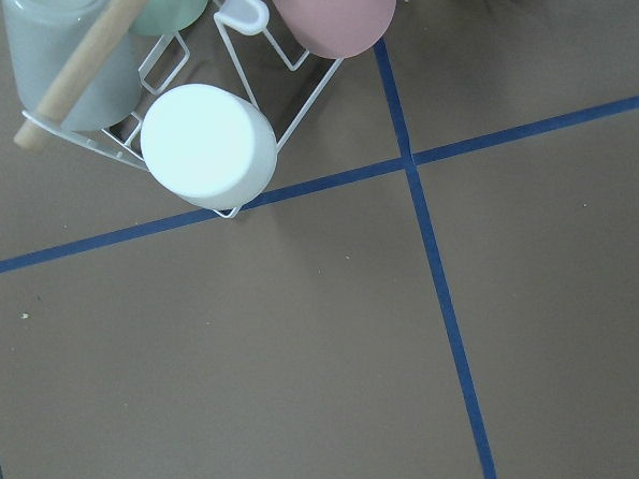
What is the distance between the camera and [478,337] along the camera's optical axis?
1.325 feet

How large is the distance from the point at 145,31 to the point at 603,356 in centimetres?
41.6

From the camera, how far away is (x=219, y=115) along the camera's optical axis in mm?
249

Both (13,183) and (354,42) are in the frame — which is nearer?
(354,42)

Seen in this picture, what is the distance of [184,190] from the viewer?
0.253m

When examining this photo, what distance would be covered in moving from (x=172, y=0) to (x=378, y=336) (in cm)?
28.5

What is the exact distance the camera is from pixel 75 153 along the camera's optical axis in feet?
1.385

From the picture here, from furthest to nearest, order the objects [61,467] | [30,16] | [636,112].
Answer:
[61,467], [636,112], [30,16]

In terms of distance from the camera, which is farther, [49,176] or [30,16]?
[49,176]

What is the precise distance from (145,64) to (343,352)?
11.29 inches

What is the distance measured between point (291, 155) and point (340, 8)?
5.53 inches

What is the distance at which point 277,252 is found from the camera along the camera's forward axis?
1.354 feet

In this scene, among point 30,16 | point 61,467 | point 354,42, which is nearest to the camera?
point 30,16

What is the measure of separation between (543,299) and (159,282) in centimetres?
31.4

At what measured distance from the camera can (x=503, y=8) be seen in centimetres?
40.2

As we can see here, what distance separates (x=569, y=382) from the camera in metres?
0.400

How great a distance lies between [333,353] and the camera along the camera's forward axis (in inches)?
16.15

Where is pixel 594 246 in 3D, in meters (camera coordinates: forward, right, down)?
(0.399, 0.219, 0.006)

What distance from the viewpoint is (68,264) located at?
0.422m

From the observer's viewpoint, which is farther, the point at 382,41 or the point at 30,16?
the point at 382,41

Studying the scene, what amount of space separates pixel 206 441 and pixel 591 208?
36.6cm

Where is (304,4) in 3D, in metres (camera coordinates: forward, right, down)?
(0.288, -0.009, -0.136)

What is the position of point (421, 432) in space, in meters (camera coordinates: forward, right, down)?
(0.406, 0.083, 0.156)
